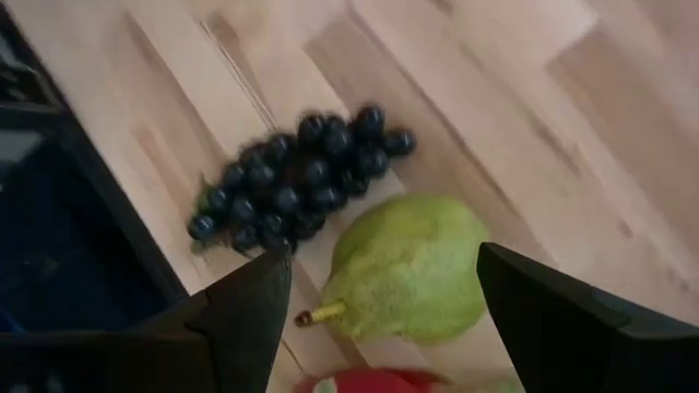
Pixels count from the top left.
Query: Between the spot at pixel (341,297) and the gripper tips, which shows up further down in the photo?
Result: the spot at pixel (341,297)
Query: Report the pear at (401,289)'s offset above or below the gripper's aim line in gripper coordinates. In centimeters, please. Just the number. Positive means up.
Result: -3.1
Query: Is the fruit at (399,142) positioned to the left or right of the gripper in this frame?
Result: right
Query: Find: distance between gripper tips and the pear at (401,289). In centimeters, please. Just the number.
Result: 4.1
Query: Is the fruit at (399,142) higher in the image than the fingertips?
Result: yes
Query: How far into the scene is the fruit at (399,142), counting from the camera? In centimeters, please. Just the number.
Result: 18.8
